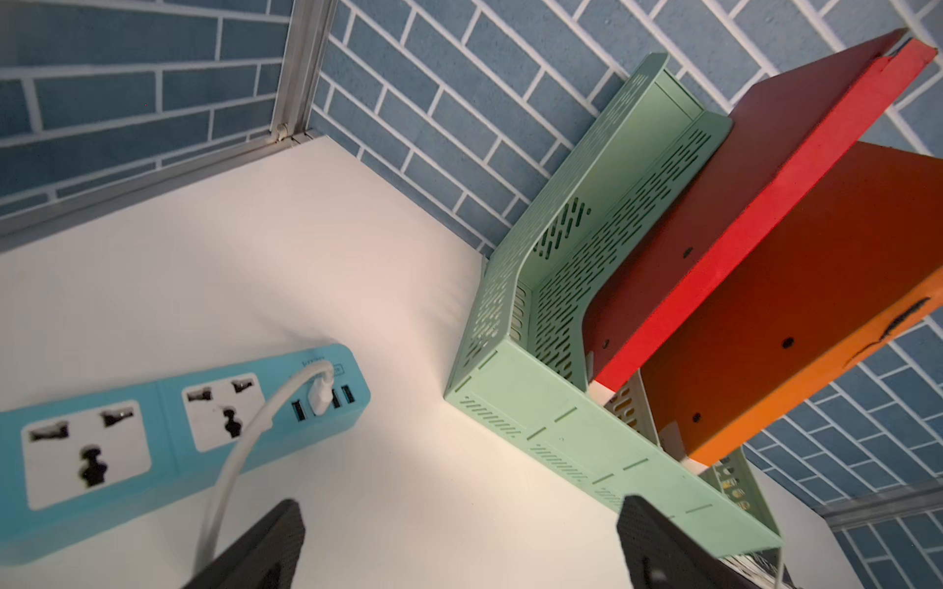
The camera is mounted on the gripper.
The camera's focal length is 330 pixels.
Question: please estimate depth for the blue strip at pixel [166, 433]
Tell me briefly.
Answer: Somewhere near 15.5 centimetres.

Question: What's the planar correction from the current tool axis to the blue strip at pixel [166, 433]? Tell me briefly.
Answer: Move 13.9 centimetres to the left and 2.8 centimetres down.

